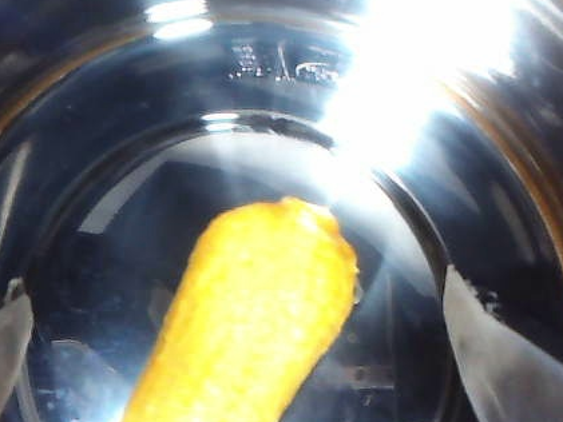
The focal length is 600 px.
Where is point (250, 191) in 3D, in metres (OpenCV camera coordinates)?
(-0.009, -0.006, 0.170)

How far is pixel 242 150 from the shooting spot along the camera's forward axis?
17.6cm

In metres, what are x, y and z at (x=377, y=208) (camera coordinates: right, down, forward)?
(0.026, -0.001, 0.166)

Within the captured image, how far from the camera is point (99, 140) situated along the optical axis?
0.563 feet

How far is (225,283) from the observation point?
132 mm

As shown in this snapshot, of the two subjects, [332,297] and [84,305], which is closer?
[332,297]

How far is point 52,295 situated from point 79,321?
1.1 centimetres

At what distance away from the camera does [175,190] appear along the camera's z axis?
0.178m

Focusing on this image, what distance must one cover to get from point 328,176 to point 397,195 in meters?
0.020

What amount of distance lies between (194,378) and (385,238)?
0.066 meters

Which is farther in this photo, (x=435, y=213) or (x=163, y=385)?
(x=435, y=213)

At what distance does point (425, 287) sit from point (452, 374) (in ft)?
0.070

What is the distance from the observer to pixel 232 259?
136 mm

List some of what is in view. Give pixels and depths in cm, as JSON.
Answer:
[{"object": "corn", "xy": [240, 355], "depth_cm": 12.6}]

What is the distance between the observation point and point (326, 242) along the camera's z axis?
14.1 centimetres

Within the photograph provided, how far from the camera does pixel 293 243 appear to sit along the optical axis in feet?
0.458

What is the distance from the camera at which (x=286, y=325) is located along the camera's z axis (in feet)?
0.425

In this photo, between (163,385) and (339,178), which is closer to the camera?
(163,385)
